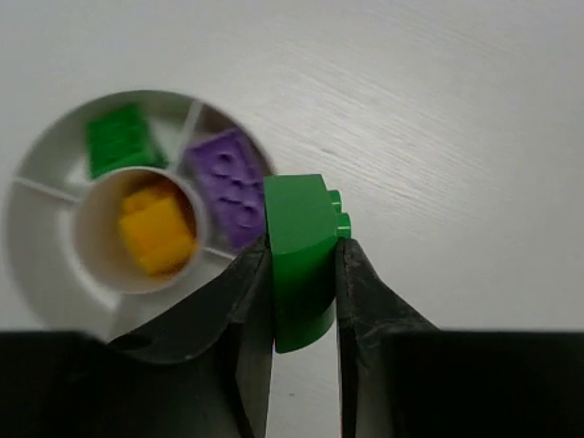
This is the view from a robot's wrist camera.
i need the depth for the spot at pixel x=278, y=51
Answer in a sentence.
=> Looking through the camera, the spot at pixel x=278, y=51 is about 370 millimeters away.
Which has the larger distance to the camera, the spot at pixel x=241, y=175 or the spot at pixel x=314, y=11? Answer in a sentence.
=> Between the spot at pixel x=314, y=11 and the spot at pixel x=241, y=175, the one that lies farther from the camera is the spot at pixel x=314, y=11.
How distant is the spot at pixel x=379, y=148 from the spot at pixel x=241, y=175? Answer in a sentence.
=> The Euclidean distance from the spot at pixel x=241, y=175 to the spot at pixel x=379, y=148 measures 128 millimeters.
Range to the spot at pixel x=379, y=148? Answer in a sentence.
=> The scene depth at the spot at pixel x=379, y=148 is 376 millimeters.
how far away is the spot at pixel x=377, y=140 from the spot at pixel x=278, y=51
Answer in a sentence.
=> A string stretched from the spot at pixel x=278, y=51 to the spot at pixel x=377, y=140 would measure 98 millimeters.
how far the spot at pixel x=314, y=11 from the spot at pixel x=276, y=139
Answer in a sentence.
=> The spot at pixel x=314, y=11 and the spot at pixel x=276, y=139 are 99 millimeters apart.
distance camera the spot at pixel x=494, y=179
Answer in a sentence.
=> From the lens, the spot at pixel x=494, y=179 is about 382 millimeters away.
please estimate depth for the spot at pixel x=276, y=139
Answer in a sentence.
=> As far as I can tell, the spot at pixel x=276, y=139 is 372 millimeters from the camera.
